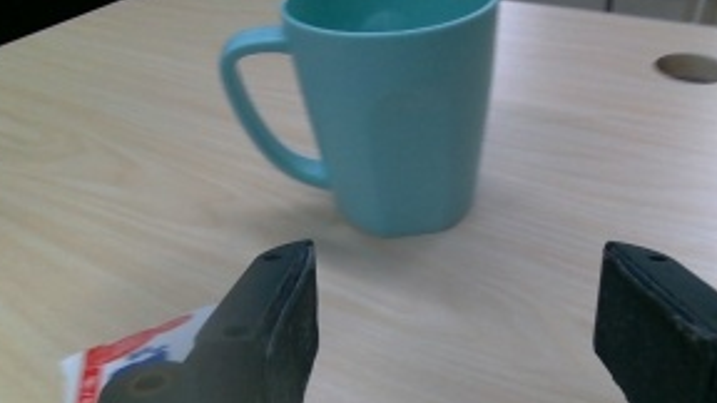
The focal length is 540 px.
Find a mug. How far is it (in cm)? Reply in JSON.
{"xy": [394, 98], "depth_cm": 20.1}
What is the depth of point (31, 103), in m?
0.391
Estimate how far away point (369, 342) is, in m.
0.213
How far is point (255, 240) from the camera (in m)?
0.262
